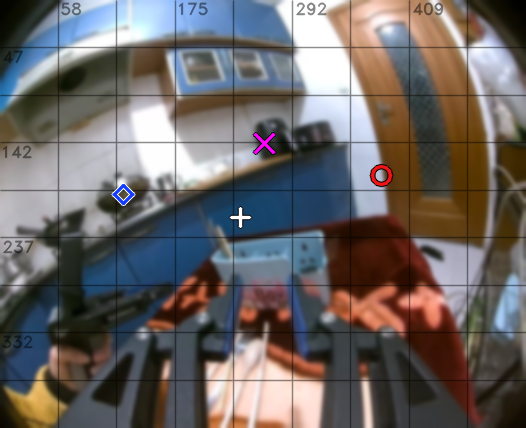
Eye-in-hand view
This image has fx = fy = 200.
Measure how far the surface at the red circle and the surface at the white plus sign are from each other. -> approx. 113.5 cm
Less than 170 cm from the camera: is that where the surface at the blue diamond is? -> yes
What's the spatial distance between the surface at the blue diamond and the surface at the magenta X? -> approx. 95.9 cm
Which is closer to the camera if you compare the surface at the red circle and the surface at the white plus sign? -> the surface at the white plus sign
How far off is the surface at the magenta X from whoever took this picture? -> approx. 130.8 cm
